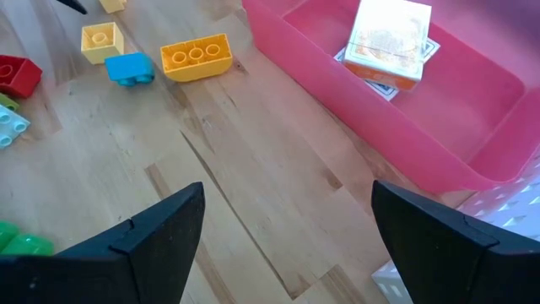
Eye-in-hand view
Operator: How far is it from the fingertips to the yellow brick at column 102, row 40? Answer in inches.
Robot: Approximately 10.4 in.
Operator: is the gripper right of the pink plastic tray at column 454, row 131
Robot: no
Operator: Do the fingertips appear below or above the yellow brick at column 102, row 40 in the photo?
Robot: In the photo, the fingertips are below the yellow brick at column 102, row 40.
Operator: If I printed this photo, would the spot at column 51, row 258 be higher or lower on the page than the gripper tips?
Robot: In the photo, the spot at column 51, row 258 appears lower than the gripper tips.
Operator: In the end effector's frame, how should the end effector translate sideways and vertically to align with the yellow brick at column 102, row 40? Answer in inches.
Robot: Shift 6.8 in left and 2.5 in up.
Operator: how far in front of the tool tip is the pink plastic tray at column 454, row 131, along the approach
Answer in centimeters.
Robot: Around 14.6 cm to go.
